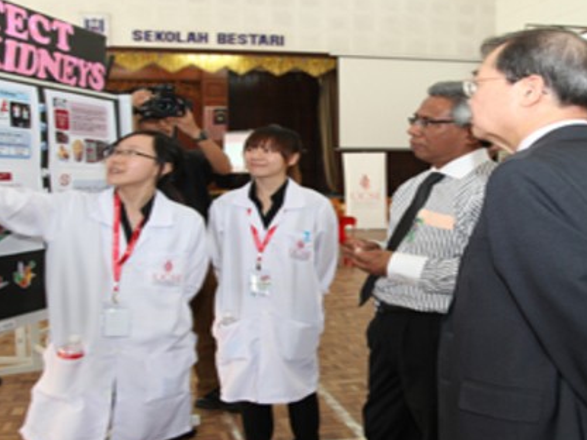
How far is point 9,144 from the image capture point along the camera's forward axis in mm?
2829

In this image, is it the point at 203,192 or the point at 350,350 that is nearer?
the point at 203,192

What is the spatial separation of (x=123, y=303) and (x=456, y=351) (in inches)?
55.6

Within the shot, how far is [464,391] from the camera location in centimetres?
131

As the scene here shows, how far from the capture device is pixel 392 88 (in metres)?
15.4

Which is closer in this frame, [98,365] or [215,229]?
[98,365]

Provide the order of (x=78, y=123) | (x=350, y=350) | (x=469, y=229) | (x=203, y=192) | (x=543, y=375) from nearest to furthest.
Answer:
(x=543, y=375) < (x=469, y=229) < (x=78, y=123) < (x=203, y=192) < (x=350, y=350)

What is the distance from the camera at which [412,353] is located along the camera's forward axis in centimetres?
228

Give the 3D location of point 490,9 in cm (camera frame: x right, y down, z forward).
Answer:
(435, -467, 1564)

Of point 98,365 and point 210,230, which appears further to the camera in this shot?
point 210,230

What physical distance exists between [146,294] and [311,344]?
3.28 ft

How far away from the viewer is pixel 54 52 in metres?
3.16

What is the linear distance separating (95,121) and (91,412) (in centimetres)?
145

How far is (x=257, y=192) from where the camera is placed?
11.1 ft

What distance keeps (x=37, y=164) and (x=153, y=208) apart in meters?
0.66

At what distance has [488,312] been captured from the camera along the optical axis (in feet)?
4.23

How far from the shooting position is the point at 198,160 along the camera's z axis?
4.14 m

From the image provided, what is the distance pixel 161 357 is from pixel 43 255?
89 centimetres

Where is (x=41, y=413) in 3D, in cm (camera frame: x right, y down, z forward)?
(-79, 62, 243)

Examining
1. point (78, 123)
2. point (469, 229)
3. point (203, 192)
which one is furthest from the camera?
point (203, 192)

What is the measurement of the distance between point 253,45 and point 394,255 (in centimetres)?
1326

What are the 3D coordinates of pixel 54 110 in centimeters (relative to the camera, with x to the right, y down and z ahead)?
(-96, -44, 308)

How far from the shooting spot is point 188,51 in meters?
14.9
